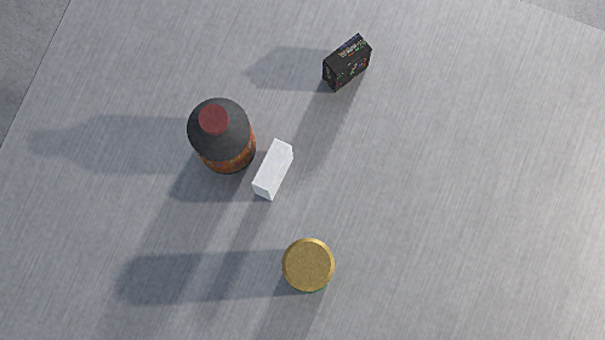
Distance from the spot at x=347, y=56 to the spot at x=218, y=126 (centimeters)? 18.1 cm.
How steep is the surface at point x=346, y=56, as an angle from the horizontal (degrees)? 0°.
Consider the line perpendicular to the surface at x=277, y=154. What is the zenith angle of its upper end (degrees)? 1°.
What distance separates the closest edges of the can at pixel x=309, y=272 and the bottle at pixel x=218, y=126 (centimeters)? 11.6 cm.
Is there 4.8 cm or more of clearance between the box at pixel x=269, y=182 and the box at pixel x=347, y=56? Yep.
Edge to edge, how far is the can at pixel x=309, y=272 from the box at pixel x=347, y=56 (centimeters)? 18.9 cm.
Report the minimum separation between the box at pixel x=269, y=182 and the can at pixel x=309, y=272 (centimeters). 6.6 cm.
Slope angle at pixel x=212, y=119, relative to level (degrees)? 0°.
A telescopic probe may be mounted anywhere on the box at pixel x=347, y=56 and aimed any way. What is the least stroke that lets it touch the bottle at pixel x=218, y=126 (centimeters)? 10.8 cm.
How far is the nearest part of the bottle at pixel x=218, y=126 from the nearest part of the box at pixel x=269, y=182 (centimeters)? 2.2 cm.
